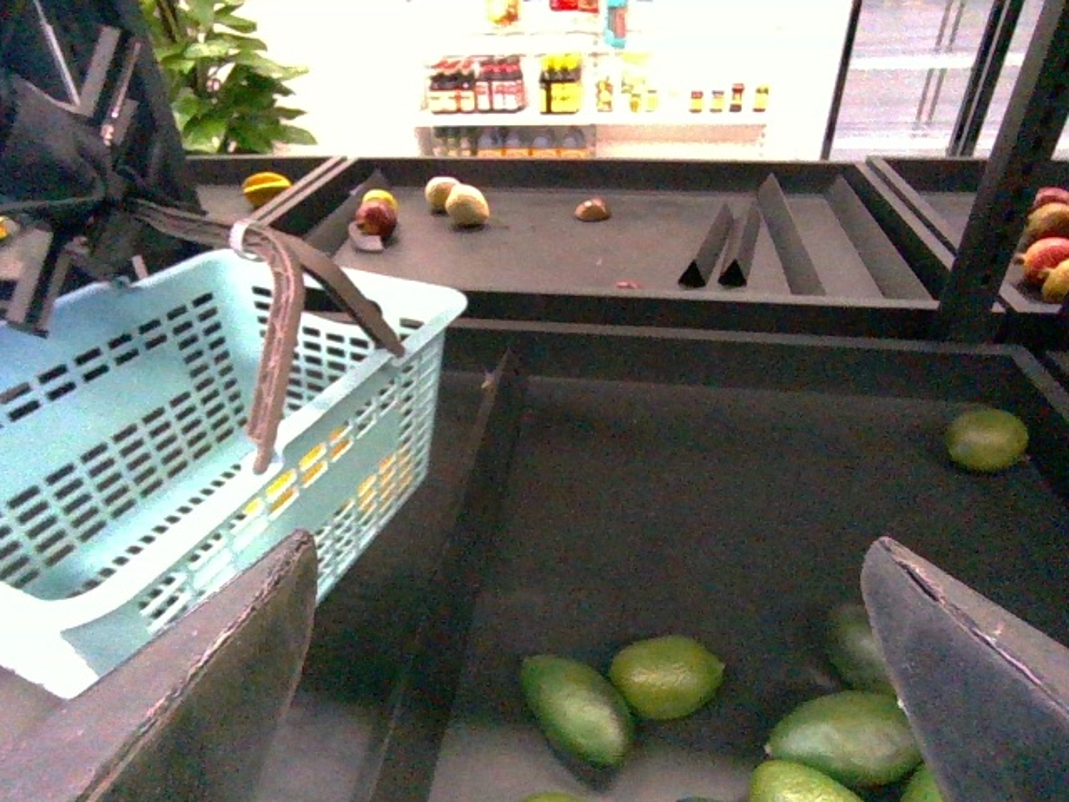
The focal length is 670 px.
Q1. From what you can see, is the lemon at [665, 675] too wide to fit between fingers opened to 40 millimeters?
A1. yes

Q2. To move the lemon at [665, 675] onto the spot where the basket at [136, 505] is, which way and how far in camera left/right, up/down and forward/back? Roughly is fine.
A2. 440 millimeters to the left, 109 millimeters up and 96 millimeters forward

